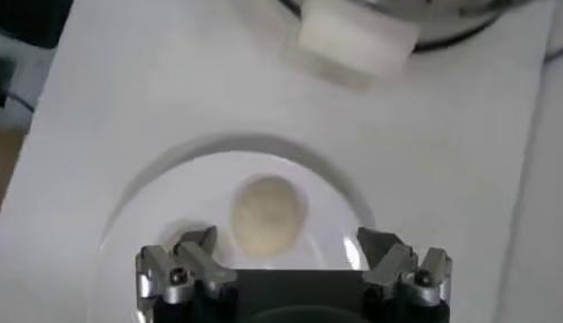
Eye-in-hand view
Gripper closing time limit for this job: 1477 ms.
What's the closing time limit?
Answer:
The gripper closing time limit is 1477 ms.
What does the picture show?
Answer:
A robot gripper is over a white plate holding a round, pale, bun-like item on a white surface, with part of a round object at the top edge.
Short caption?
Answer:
Gripper above a plate with a round, pale item
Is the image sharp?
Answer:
No, it looks soft and somewhat blurry.
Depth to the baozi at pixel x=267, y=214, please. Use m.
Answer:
That's 0.400 m.
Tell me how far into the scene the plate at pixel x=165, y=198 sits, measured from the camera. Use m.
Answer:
That's 0.382 m.
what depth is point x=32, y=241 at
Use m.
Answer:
0.375 m, roughly.
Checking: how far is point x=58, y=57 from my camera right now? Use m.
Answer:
It's 0.384 m away.
